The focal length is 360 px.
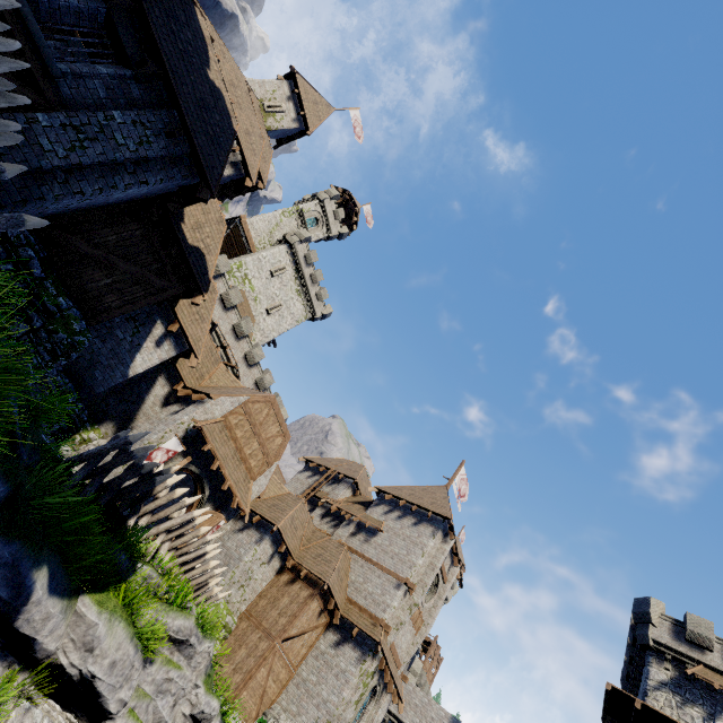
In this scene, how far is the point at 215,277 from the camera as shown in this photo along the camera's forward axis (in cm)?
3209

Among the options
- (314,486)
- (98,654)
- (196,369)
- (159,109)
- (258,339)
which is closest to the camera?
(98,654)

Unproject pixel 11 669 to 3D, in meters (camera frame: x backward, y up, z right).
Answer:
(-6.43, -5.47, -6.21)

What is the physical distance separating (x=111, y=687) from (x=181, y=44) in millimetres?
15369

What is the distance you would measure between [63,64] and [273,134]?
2188cm

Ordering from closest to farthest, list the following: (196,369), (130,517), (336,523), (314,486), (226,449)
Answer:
1. (130,517)
2. (226,449)
3. (196,369)
4. (336,523)
5. (314,486)

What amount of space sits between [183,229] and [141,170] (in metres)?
3.65

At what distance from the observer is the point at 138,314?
1473cm

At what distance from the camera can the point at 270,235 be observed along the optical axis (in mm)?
45250

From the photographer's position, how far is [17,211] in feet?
26.4

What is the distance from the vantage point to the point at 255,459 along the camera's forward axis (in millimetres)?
20047

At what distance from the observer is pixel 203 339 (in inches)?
669

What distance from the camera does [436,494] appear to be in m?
30.5

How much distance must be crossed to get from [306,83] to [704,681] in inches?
1888

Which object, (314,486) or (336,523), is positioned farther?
(314,486)

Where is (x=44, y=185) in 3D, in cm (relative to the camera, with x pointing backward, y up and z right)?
(-771, 375, -676)

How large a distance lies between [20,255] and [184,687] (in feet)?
39.2

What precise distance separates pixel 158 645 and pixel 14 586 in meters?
4.99

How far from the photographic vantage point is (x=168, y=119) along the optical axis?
30.2 ft

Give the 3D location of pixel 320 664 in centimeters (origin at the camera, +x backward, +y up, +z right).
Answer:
(-2008, -1685, -229)

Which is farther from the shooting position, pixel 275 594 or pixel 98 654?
pixel 275 594

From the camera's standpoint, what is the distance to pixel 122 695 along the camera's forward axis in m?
7.81

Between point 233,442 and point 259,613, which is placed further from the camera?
point 259,613
